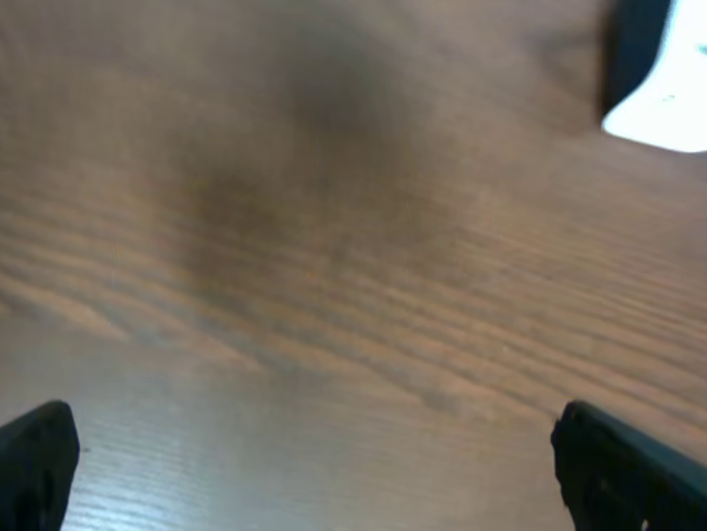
| the white barcode scanner at <703, 49> lateral position vs fingertips | 22.6 cm to the right |
| fingertip approach offset of the white barcode scanner at <703, 49> | 23.7 cm |
| EE-frame vertical error the white barcode scanner at <703, 49> | 5.4 cm up |
